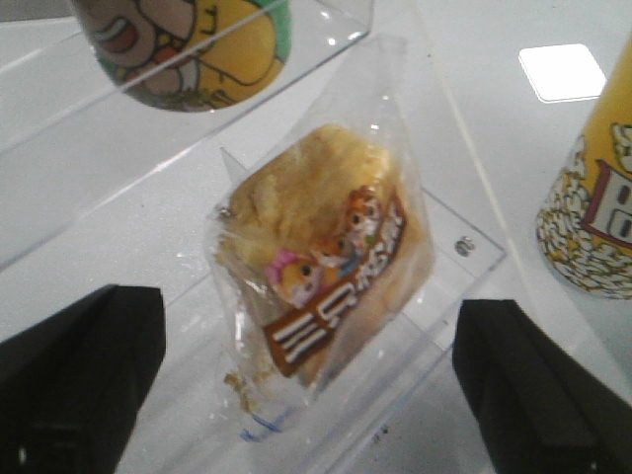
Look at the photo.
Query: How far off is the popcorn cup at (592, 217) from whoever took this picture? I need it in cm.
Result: 27.2
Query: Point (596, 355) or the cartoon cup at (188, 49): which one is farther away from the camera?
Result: point (596, 355)
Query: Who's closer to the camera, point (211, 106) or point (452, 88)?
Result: point (211, 106)
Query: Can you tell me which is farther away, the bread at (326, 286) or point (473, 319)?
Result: bread at (326, 286)
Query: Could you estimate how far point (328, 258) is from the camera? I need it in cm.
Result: 13.3
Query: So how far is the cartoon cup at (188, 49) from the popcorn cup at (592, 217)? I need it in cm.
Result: 24.0
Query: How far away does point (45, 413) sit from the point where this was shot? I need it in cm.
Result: 7.0
